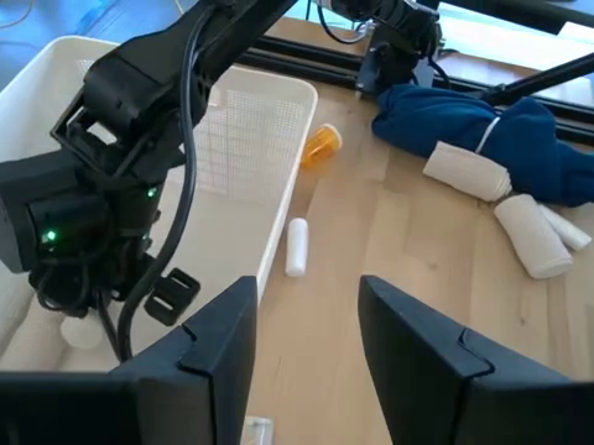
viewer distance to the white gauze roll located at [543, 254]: 51 cm.
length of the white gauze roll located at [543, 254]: 12 cm.
